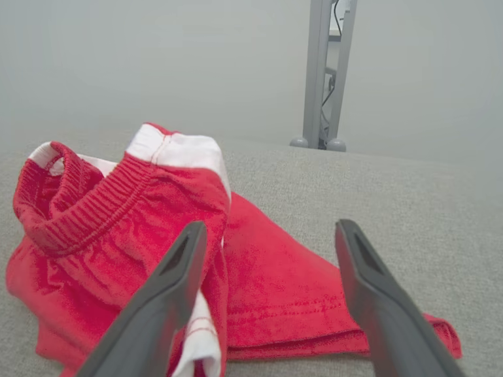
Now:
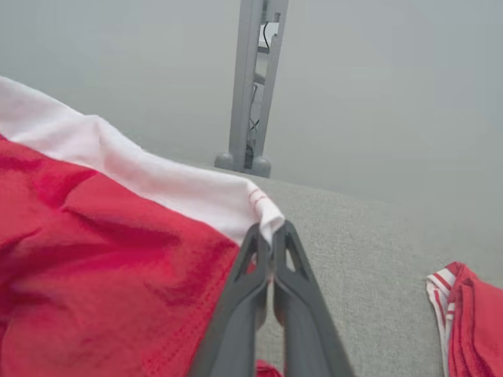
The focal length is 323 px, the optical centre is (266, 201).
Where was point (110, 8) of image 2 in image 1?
[184, 10]
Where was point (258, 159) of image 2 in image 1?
[332, 142]
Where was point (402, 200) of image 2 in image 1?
[491, 170]
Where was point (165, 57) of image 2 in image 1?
[237, 50]
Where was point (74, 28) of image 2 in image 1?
[152, 34]
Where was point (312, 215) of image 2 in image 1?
[423, 183]
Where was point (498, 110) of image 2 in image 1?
out of view
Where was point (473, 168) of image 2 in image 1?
out of view
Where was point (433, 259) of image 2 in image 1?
out of view
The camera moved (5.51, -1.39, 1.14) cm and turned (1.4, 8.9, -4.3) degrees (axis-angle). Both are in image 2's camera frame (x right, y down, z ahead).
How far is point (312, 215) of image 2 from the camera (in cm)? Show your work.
In image 1: (423, 183)
Lens distortion: small
With the camera's turn undone = (423, 183) rotated by (-1.4, -8.9, 4.3) degrees = (365, 201)
Disparity in x = 365 - 312 = 53 px
Pixels from centre = 365 - 266 = 99 px
Depth = (focal length · move right - pixels from centre · move ahead) / disparity = (323 · 5.51 - 99 · 1.14) / 53 = (1779.73 - 112.86) / 53 = 1666.87 / 53 = 31.5 cm
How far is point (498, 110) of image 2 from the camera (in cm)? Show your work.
In image 1: out of view, so can't triangulate
Depth ≈ 53.8 cm
